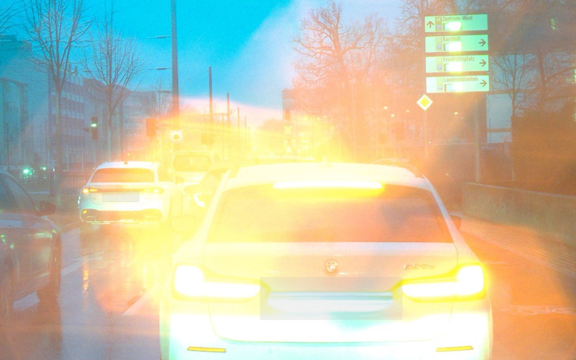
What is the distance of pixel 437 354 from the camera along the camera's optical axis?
632cm

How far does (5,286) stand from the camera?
10.5m

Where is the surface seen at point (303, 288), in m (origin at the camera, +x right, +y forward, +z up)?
(0.08, 6.37, -0.54)

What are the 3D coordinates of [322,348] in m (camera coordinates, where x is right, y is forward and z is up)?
(0.17, 6.34, -0.83)

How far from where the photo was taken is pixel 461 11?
43.1 metres

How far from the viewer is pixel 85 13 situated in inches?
1346

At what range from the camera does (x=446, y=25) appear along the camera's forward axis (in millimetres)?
35767

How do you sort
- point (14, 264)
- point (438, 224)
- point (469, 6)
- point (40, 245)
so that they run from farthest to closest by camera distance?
1. point (469, 6)
2. point (40, 245)
3. point (14, 264)
4. point (438, 224)

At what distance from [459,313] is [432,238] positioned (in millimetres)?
398

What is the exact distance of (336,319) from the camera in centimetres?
636

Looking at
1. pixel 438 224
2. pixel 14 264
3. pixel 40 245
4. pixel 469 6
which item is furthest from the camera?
pixel 469 6

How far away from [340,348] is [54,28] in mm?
28488

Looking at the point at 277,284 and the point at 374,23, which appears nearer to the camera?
the point at 277,284

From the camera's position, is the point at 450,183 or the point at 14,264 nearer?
the point at 450,183

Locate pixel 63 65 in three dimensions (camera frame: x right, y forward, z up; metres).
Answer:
(-5.99, 34.26, 3.02)

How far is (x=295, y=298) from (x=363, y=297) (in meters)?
0.34

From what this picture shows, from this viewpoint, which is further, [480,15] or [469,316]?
[480,15]

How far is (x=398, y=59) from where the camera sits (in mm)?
35926

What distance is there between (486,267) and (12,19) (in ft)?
62.1

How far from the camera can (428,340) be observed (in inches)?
249

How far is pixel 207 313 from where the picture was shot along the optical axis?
638 cm

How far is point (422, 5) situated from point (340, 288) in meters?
30.0

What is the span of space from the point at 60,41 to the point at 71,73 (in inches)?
37.2
